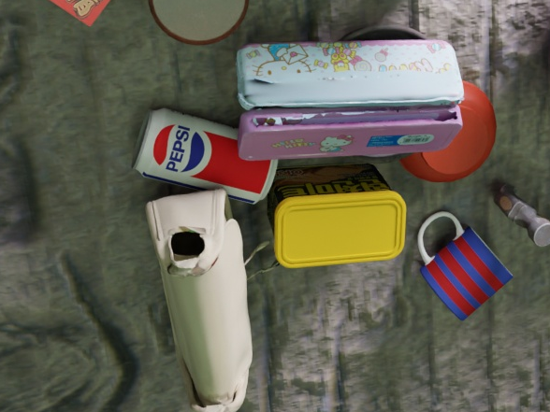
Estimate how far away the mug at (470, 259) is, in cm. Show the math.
Opposite edges: (421, 224), (487, 300)
Physical size: about 11.4 cm
Size in pixels = sqrt((487 - 421)^2 + (300 - 224)^2) = 101 px
Focal length: about 860 px
Distance = focal length * physical size / size in pixels = 860 * 11.4 / 101 = 97.1 cm
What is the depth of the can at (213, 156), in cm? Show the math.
Opposite edges: (141, 138), (274, 176)
Physical size: about 13.8 cm
Size in pixels = sqrt((274 - 141)^2 + (176 - 138)^2) = 138 px
Distance = focal length * physical size / size in pixels = 860 * 13.8 / 138 = 86.0 cm
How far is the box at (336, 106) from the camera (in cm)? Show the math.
Opposite edges: (238, 101), (465, 95)
Physical size: about 21.7 cm
Size in pixels = sqrt((465 - 238)^2 + (101 - 95)^2) = 227 px
Distance = focal length * physical size / size in pixels = 860 * 21.7 / 227 = 82.2 cm
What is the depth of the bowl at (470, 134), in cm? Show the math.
Opposite edges: (484, 92), (416, 177)
Physical size: about 11.9 cm
Size in pixels = sqrt((484 - 416)^2 + (177 - 92)^2) = 109 px
Distance = focal length * physical size / size in pixels = 860 * 11.9 / 109 = 93.9 cm
